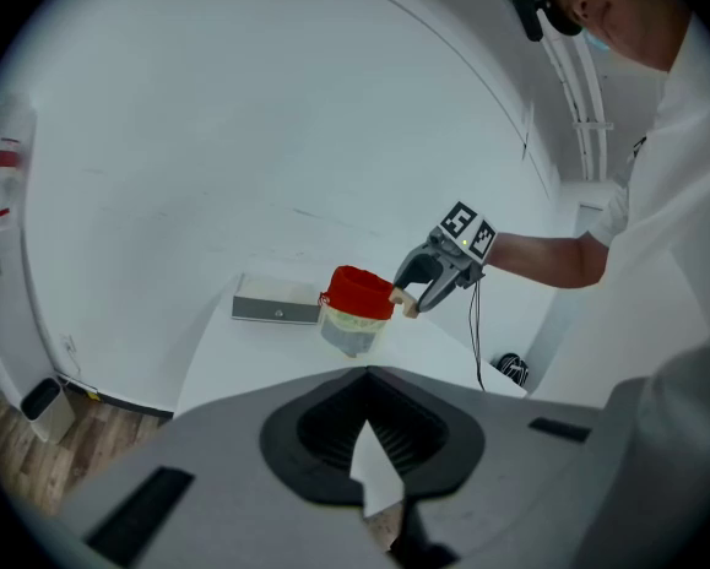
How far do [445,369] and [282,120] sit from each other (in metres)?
0.891

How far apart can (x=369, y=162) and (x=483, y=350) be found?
1743 millimetres

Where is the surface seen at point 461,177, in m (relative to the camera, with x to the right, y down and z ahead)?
(0.502, -0.511, 0.718)

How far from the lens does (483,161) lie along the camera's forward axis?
73.8 cm

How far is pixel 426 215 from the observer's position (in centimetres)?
71.4

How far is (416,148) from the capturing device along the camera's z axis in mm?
595

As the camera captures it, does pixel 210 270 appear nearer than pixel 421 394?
No

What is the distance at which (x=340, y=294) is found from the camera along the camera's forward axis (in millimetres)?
420

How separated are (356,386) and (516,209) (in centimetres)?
157.8

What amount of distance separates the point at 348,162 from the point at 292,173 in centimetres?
18.5

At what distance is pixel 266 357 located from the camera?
1.179 feet

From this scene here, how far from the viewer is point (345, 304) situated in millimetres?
416

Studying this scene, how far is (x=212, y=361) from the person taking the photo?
0.292 m

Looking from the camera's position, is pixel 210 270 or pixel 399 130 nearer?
pixel 210 270

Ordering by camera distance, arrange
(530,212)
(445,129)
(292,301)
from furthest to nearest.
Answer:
(530,212) → (445,129) → (292,301)

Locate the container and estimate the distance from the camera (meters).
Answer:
[358,293], 0.405 meters

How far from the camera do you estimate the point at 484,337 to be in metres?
1.329

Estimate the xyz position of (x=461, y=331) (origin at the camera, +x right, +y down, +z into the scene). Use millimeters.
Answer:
(738, 335, 1151)
